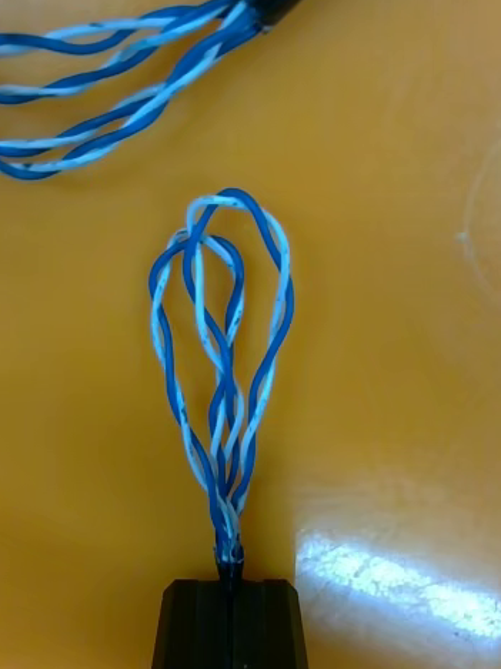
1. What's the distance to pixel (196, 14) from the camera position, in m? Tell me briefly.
It's roughly 0.063 m from the lens.
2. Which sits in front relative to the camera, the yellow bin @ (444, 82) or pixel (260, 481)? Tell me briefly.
The yellow bin @ (444, 82) is the nearer one.
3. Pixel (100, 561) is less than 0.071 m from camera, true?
No.
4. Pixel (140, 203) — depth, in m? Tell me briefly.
0.076 m from the camera.
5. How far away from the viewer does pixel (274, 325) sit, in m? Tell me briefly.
I'd estimate 0.082 m.
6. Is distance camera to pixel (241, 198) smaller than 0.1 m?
Yes.
